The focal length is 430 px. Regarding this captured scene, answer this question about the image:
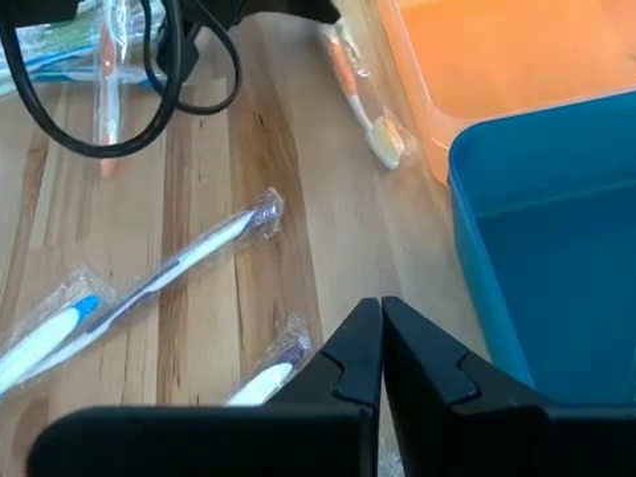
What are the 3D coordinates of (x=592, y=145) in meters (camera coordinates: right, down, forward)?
(0.128, -0.044, 0.191)

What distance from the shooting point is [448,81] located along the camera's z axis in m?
0.28

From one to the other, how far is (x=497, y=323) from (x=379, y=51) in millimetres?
222

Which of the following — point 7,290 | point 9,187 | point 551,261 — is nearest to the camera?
point 551,261

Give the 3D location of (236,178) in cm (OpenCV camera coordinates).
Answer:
(-5.0, -3.7, 27.1)

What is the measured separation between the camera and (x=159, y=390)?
0.22 m

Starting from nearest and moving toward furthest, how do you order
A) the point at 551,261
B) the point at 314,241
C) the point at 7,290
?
the point at 551,261 < the point at 314,241 < the point at 7,290

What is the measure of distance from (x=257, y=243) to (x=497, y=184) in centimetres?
13.2

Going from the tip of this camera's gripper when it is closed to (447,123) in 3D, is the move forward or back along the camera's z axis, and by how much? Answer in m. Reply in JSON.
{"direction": "forward", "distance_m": 0.076}

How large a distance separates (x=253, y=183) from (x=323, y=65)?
0.10m

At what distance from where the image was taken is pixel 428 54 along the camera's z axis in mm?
289

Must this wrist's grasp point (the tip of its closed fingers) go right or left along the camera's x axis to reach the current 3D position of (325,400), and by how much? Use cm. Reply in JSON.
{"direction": "left", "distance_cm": 1.7}

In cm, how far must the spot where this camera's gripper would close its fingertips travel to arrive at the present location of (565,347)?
13.0

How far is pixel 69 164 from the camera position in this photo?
0.986 feet

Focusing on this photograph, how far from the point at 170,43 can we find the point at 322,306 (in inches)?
7.61

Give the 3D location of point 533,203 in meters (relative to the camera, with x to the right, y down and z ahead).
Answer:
(0.115, -0.019, 0.222)

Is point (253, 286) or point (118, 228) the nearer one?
point (253, 286)

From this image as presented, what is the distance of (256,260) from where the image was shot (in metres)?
0.24

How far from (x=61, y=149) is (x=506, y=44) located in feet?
1.03

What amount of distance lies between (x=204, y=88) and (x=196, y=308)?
165 millimetres

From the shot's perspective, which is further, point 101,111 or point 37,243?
point 101,111

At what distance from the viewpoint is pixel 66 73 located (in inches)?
12.93

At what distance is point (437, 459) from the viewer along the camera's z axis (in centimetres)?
6.1

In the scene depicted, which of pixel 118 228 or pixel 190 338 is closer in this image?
pixel 190 338

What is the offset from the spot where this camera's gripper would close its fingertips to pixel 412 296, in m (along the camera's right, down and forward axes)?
(0.031, 0.011, 0.107)

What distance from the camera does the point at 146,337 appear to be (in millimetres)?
232

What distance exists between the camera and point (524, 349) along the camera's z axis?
0.633ft
